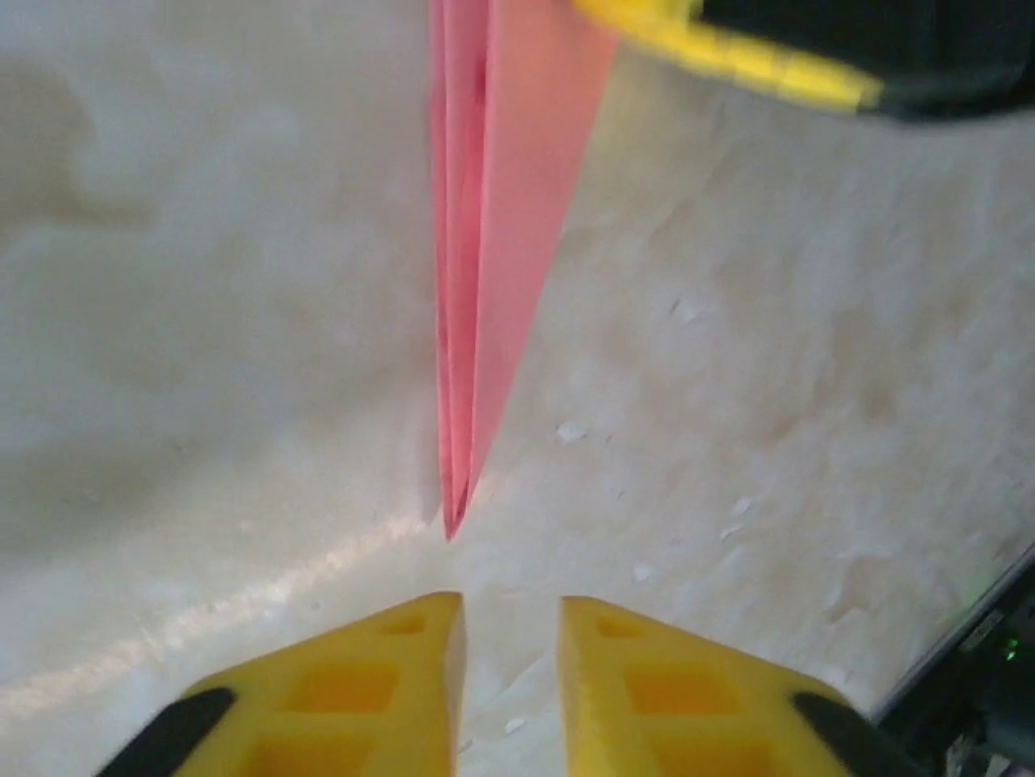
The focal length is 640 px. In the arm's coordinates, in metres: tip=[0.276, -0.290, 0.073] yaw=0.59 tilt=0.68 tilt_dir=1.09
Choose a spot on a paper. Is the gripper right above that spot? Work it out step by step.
Paper: pixel (519, 65)
Going straight down, the gripper lands at: (365, 520)
Gap right in the image ≈ 0.036 m
Gap up in the image ≈ 0.099 m
Image right, in the arm's axes = (cos(yaw), sin(yaw)) = (cos(0.59), sin(0.59)) = (0.831, 0.556)
Image up, in the arm's axes = (-sin(yaw), cos(yaw)) = (-0.556, 0.831)
Move = gap right * image right + gap up * image up = 0.036 * (0.831, 0.556) + 0.099 * (-0.556, 0.831) = (-0.025, 0.102) m
Goal = tip + move = (0.276, -0.290) + (-0.025, 0.102) = (0.251, -0.188) m
Length of the move = sqrt((-0.025)^2 + 0.102^2) = 0.105 m
Lined up (within 0.02 m)? 0.105 >= 0.02, so no
